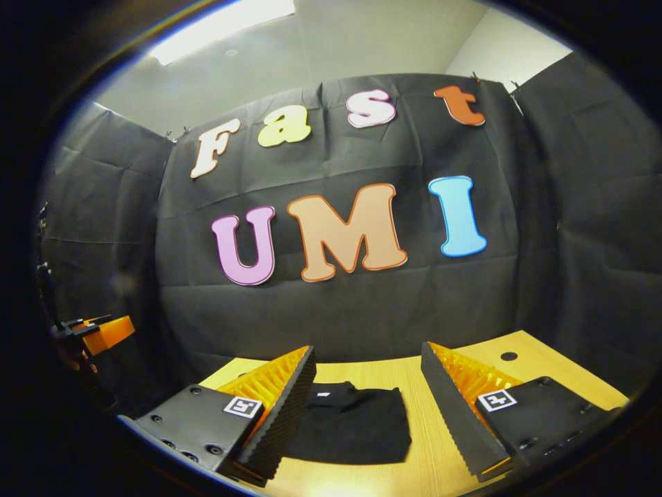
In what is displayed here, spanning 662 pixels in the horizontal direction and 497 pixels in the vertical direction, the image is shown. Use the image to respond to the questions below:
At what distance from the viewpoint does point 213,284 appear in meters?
0.829

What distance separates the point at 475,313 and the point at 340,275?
1.561 feet

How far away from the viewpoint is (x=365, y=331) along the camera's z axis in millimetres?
693

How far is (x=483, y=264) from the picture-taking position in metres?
0.617

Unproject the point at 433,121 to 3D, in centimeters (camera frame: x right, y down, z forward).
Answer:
(36.7, -57.1, 68.8)

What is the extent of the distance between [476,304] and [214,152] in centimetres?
130.4

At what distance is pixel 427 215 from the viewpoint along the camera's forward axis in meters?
0.669

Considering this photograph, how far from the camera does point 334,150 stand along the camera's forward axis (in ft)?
2.488

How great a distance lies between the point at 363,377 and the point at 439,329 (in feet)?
1.009

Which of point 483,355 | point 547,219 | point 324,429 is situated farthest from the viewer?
point 547,219

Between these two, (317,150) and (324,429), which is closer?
(324,429)

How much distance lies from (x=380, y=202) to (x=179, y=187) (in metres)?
0.946

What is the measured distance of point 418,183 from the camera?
2.233 feet

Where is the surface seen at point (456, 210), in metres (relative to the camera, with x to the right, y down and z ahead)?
(0.399, -0.149, 0.645)

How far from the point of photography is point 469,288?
624 mm

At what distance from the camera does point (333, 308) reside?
71.9cm

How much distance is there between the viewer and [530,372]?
32.9 cm

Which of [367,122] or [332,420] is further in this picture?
[367,122]

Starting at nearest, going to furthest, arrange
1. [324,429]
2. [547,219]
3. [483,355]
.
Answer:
[324,429] < [483,355] < [547,219]

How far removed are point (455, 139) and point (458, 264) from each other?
0.529 metres

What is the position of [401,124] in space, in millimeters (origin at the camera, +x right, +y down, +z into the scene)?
(243, -538, 711)

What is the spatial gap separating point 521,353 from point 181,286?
4.447 ft

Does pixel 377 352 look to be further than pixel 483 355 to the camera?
Yes
